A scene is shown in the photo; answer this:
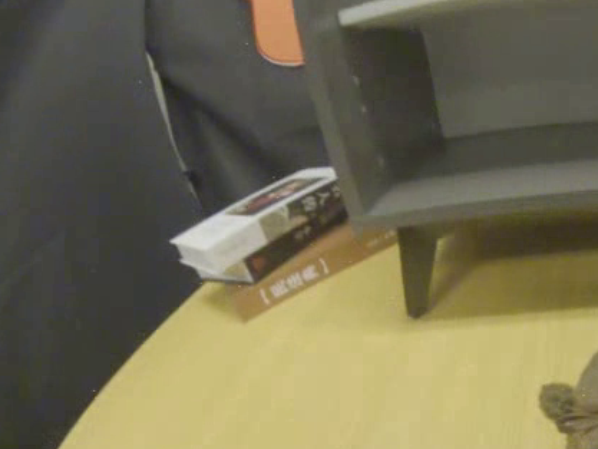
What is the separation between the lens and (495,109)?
21.86 inches

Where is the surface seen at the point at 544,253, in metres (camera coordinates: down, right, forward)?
(0.031, 0.260, 0.443)

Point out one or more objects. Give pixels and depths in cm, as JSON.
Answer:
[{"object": "table", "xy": [250, 433], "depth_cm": 35.5}]

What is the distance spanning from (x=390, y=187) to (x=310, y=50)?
0.178 m

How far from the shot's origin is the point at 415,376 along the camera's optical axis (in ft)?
1.104

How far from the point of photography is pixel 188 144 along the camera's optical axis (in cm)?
104.6

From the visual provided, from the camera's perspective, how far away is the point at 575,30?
0.455m

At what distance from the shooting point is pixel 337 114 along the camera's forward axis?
38.6 cm

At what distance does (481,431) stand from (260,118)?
81.4cm

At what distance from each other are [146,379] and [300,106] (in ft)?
1.956

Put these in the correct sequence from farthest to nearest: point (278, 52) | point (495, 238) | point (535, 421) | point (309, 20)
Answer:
1. point (278, 52)
2. point (495, 238)
3. point (309, 20)
4. point (535, 421)

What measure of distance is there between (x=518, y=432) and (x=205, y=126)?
3.083ft

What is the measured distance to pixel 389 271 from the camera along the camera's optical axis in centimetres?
54.6

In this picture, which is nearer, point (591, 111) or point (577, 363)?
point (577, 363)

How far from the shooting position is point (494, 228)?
0.547 m

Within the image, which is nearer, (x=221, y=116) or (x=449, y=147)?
(x=449, y=147)

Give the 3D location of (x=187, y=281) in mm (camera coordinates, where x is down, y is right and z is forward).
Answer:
(126, -263, 1026)

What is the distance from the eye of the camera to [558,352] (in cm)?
28.9
